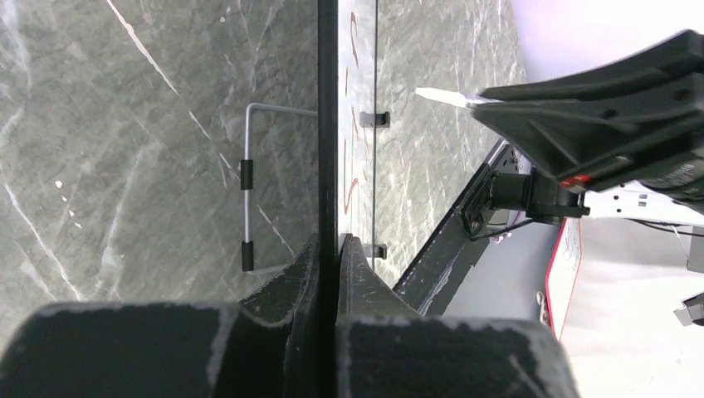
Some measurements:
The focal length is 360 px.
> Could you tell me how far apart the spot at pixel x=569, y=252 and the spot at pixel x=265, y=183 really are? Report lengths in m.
My estimate is 0.940 meters.
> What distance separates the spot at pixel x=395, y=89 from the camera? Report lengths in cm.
That's 44.4 centimeters.
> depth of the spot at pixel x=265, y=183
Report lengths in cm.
I'd say 33.4 centimeters.
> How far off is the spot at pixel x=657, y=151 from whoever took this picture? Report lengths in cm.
Its depth is about 21.5 centimeters.
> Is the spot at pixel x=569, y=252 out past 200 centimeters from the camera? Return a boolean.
False
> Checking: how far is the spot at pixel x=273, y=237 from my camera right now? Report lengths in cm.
About 34.6 centimeters from the camera.
